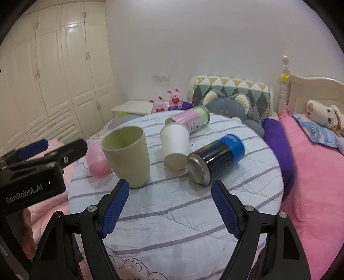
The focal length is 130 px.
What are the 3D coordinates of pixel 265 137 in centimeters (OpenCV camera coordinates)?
(53.6, -5.3, 59.9)

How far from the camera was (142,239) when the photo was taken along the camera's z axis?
0.15m

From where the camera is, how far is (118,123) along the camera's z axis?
1.25m

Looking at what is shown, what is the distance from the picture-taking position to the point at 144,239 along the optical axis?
154 millimetres

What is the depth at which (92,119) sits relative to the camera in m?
1.68

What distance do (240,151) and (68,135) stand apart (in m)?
1.93

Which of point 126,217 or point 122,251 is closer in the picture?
point 122,251

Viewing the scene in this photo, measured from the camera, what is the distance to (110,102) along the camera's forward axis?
185.4 cm

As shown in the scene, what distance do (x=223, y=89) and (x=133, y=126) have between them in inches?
36.87

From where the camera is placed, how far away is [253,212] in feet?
0.21

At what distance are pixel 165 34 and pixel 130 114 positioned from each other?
0.94 m

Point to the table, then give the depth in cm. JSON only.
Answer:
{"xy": [172, 226], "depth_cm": 17.0}

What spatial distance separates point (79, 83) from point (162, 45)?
1.18 m

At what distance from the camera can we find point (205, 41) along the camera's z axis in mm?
863

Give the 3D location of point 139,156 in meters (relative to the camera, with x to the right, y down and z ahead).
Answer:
(-0.047, 0.015, 0.204)

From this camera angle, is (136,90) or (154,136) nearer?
(154,136)

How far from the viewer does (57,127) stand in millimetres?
1247

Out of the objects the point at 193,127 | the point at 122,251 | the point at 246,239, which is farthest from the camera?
the point at 193,127
